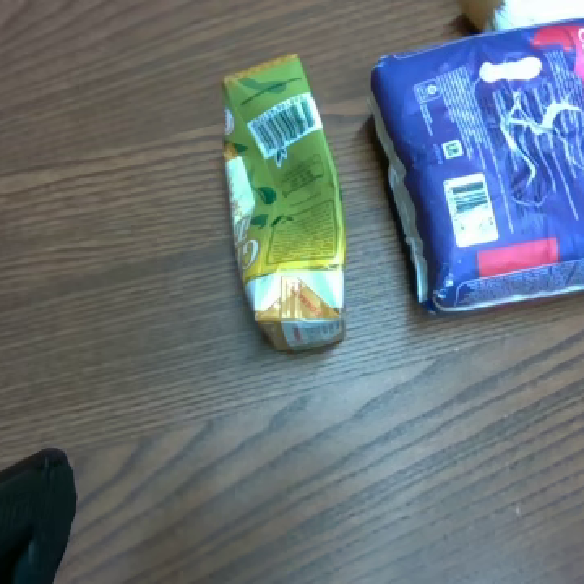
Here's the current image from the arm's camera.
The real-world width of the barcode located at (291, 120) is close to 2.0 cm.
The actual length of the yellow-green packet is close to 13.6 cm.
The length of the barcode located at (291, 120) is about 3.3 cm.
